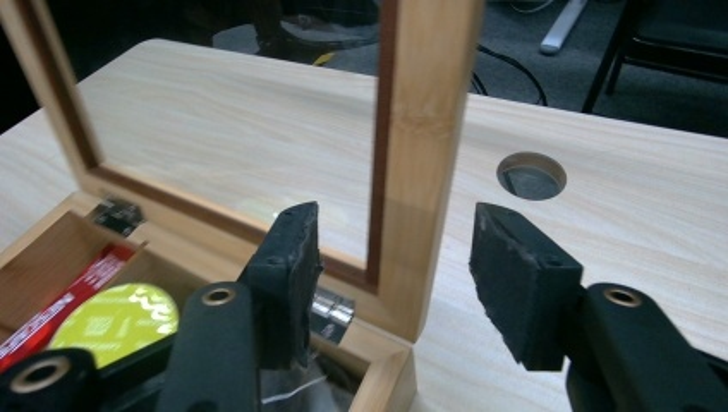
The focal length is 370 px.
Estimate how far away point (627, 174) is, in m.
0.274
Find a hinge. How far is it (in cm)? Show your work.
Position in the image: (332, 309)
Edges: (321, 336), (337, 296)
Apparent span = √((337 - 321)² + (336 - 296)²) = 43 px
Actual span ≈ 1.8 cm
Distance from the camera = focal length · actual span / apparent span = 370 · 1.8 / 43 = 15.5 cm
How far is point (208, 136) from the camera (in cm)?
37.0
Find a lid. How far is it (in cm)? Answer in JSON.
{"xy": [186, 90], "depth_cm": 43.0}
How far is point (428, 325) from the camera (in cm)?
22.6
